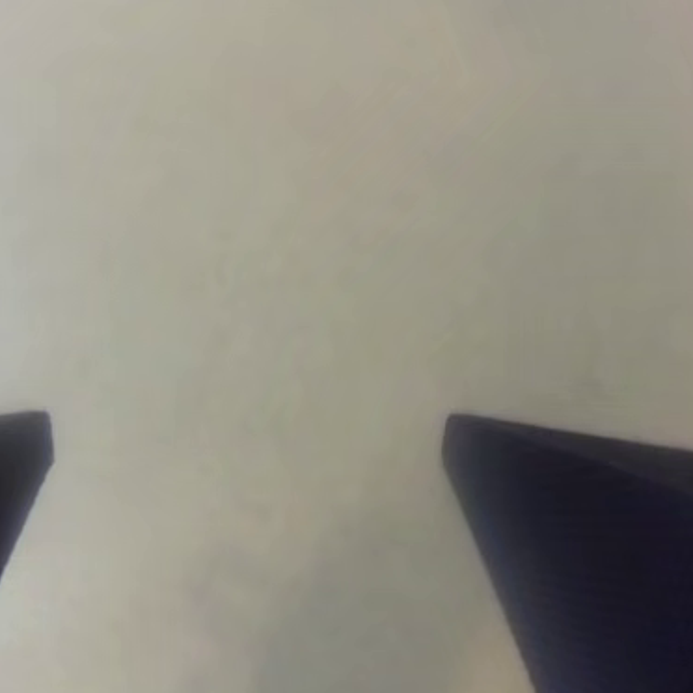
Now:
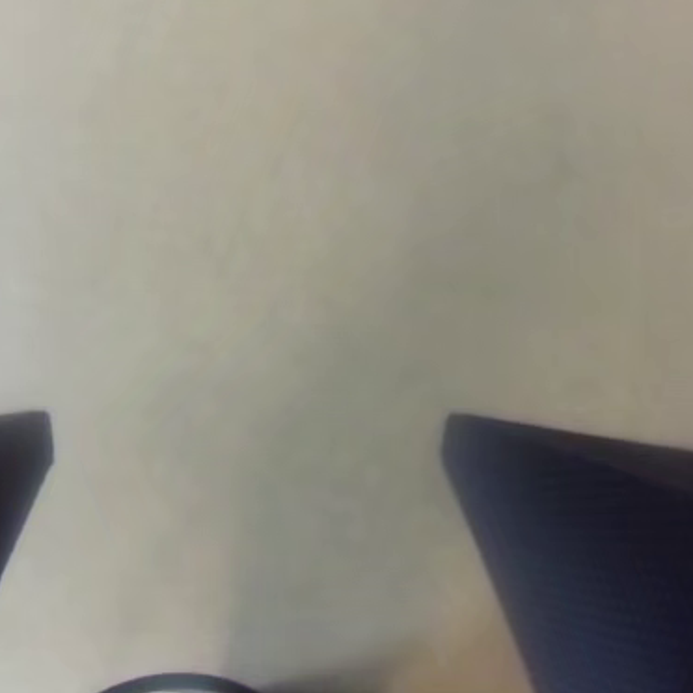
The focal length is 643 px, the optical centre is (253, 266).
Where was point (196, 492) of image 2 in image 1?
[235, 633]
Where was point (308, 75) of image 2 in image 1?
[385, 285]
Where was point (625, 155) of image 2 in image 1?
[644, 378]
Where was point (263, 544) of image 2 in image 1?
[286, 683]
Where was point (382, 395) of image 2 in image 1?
[410, 569]
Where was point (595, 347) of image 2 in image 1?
hidden
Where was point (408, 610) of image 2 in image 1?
out of view
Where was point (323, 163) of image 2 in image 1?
[388, 366]
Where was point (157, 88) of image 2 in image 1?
[251, 276]
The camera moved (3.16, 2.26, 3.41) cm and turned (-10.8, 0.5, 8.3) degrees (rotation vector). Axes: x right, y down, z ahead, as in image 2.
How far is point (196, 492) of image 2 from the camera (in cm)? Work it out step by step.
Same point in image 1: (235, 633)
Lens distortion: too large to triangulate
Estimated depth ≈ 23.8 cm
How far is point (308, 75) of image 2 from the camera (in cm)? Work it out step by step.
Same point in image 1: (385, 285)
Lens distortion: too large to triangulate
Estimated depth ≈ 24.4 cm
